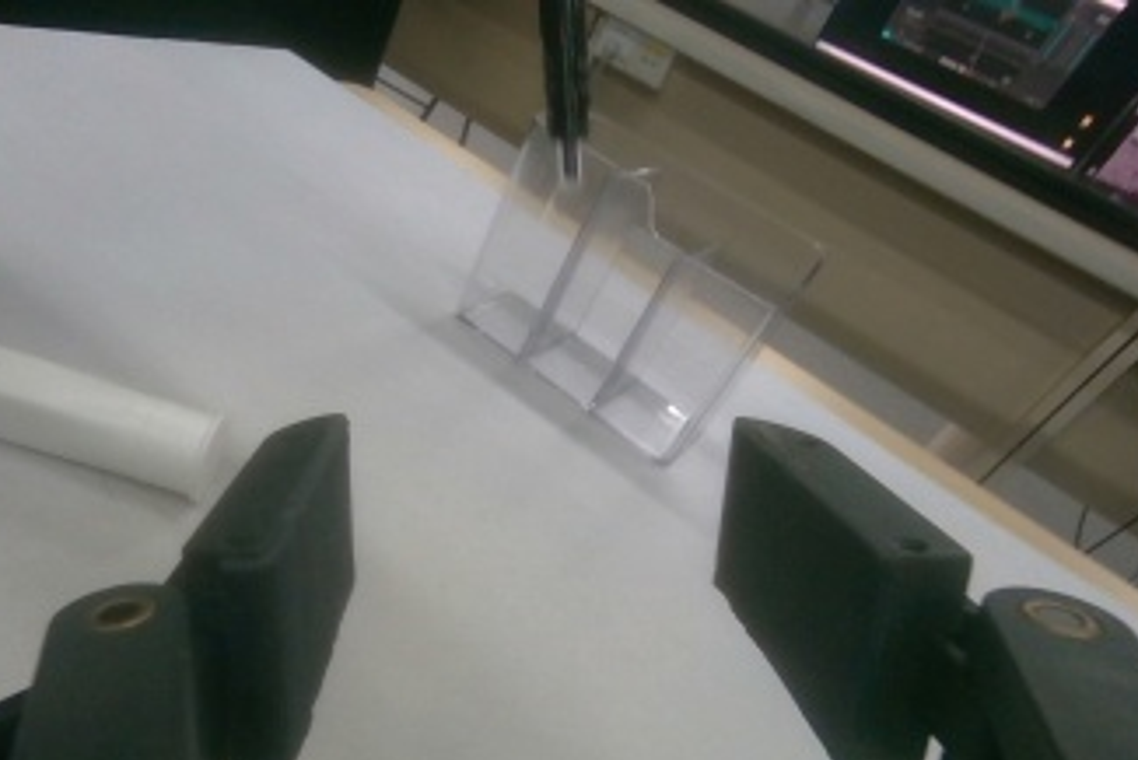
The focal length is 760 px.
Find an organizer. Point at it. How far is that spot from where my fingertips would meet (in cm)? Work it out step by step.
Where the fingertips would meet: pixel (527, 479), depth ≈ 11.2 cm
Organizer: pixel (635, 281), depth ≈ 31.6 cm
Ahead = object depth - fingertip depth = 31.6 - 11.2 = 20.4 cm
Right of the fingertips ≈ 6.1 cm
Down from the fingertips ≈ -6.7 cm
Total distance = √(ahead² + right² + down²) = √(20.4² + 6.1² + (-6.7)²) = 22.3 cm
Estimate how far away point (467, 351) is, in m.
0.353
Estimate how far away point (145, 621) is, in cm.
6.5
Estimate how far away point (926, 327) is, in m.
1.536
